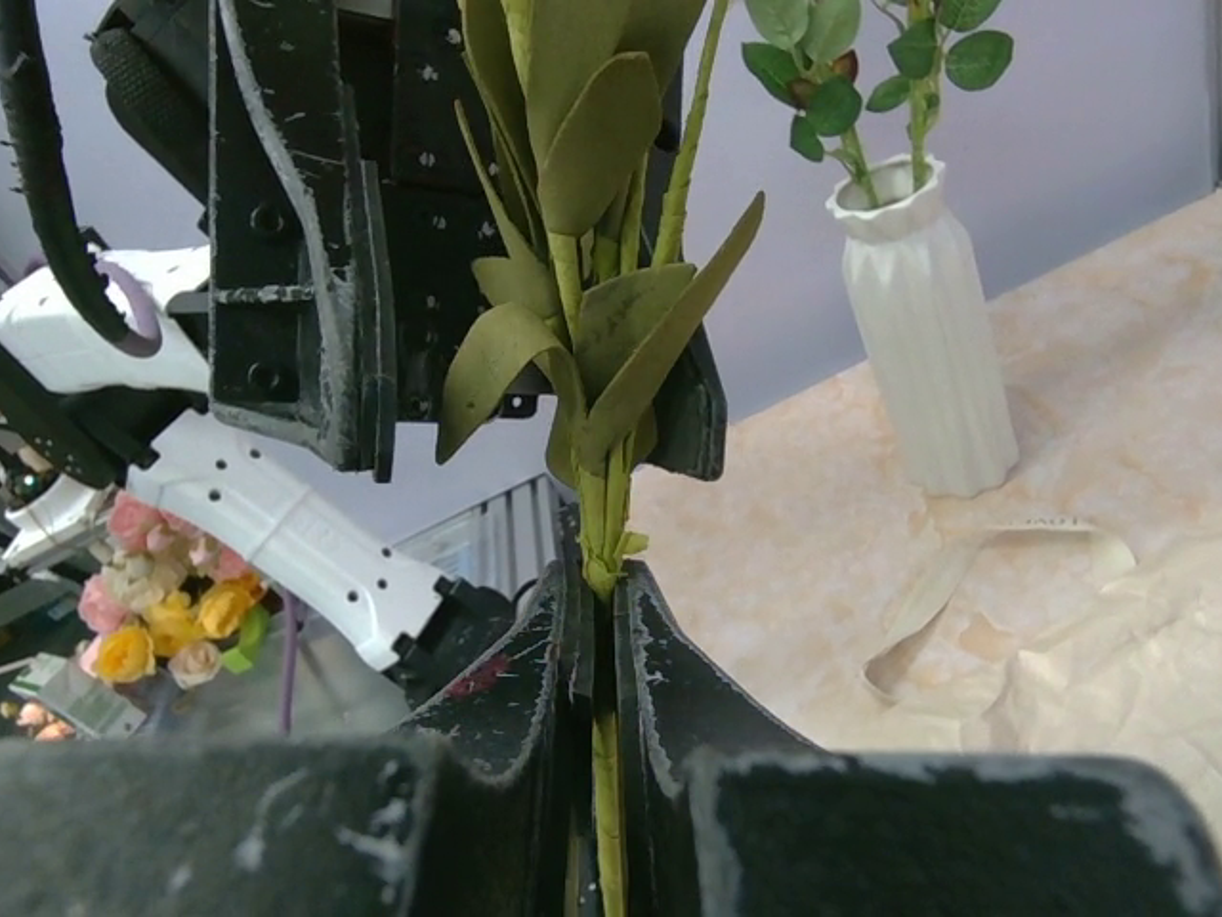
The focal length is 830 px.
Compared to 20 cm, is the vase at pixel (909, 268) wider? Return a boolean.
False
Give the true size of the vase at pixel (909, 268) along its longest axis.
Approximately 24.5 cm
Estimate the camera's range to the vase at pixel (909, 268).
Approximately 49.2 cm
